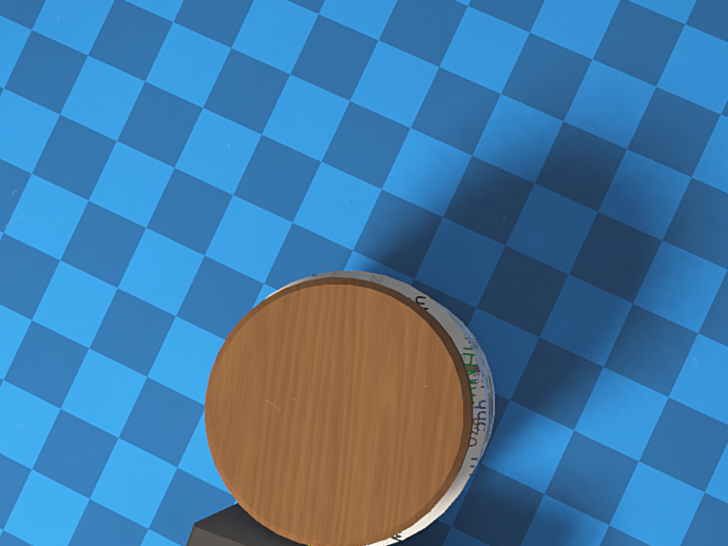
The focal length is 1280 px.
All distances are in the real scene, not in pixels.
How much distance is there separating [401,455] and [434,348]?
2.9 centimetres

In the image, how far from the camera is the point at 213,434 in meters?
0.341

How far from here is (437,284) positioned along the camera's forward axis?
442 millimetres

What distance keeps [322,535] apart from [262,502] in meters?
0.018

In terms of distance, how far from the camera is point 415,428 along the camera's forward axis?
1.097ft

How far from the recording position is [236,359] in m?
0.342

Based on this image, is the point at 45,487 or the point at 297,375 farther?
the point at 45,487

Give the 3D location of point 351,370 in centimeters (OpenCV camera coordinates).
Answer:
(-0.3, 2.6, 33.8)

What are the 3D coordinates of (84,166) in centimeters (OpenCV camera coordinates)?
(-10.0, -3.9, 46.2)

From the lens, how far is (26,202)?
464 millimetres

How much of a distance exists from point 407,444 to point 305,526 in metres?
0.035

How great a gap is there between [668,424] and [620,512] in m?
0.034

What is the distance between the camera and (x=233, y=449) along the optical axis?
34.0 centimetres

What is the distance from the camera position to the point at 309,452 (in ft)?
1.107

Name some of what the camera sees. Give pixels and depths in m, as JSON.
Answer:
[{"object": "jar", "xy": [348, 410], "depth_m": 0.337}]

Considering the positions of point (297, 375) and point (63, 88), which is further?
point (63, 88)

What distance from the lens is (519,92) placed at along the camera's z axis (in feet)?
1.454

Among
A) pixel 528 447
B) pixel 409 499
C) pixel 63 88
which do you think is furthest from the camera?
pixel 63 88
